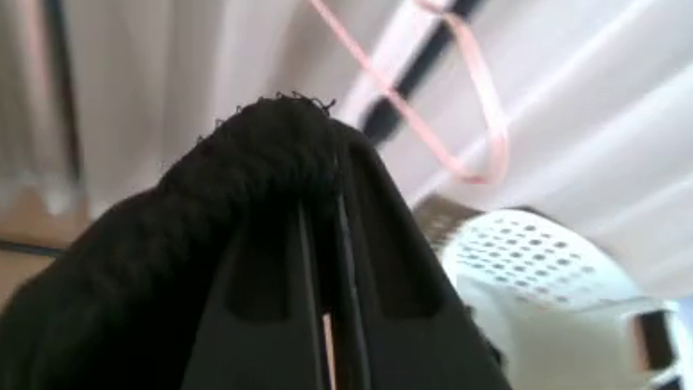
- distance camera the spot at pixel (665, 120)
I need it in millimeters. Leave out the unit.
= 876
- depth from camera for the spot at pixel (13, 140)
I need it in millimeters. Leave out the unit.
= 1031
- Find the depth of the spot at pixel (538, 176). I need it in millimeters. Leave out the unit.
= 1032
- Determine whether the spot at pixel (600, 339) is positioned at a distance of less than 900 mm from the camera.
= No.
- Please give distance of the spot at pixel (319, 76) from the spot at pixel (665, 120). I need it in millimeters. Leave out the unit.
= 487
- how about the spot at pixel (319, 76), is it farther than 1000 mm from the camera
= No.
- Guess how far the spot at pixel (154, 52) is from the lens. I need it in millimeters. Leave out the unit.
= 800
